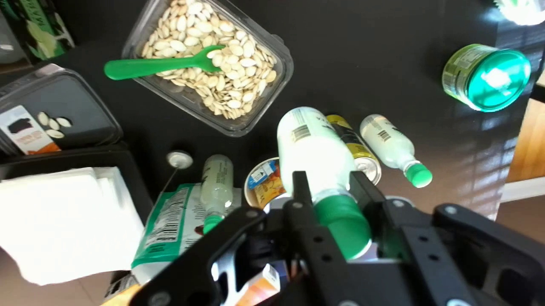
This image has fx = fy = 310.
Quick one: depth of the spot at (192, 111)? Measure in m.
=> 0.409
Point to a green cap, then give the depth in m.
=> (344, 227), 0.133 m
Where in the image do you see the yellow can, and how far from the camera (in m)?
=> (357, 145), 0.414 m
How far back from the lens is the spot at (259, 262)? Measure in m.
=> 0.120
